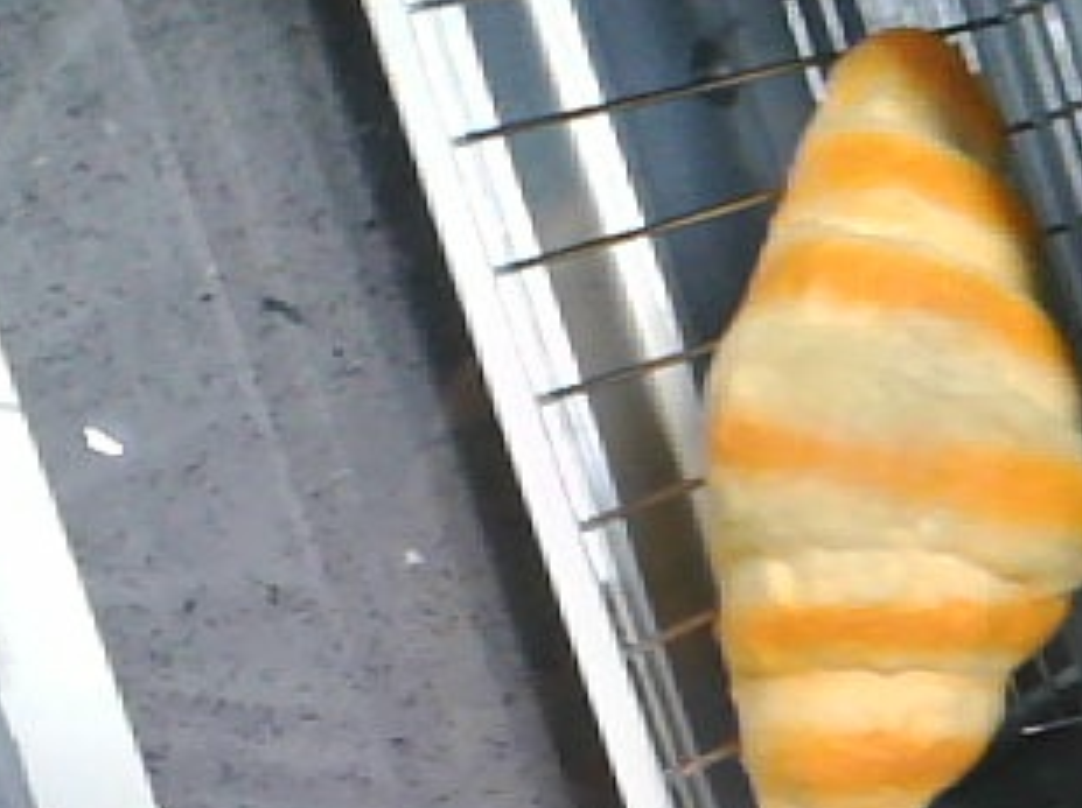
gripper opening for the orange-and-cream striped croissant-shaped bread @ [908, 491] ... 6.8 cm.
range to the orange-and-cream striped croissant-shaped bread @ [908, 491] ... 29.2 cm.
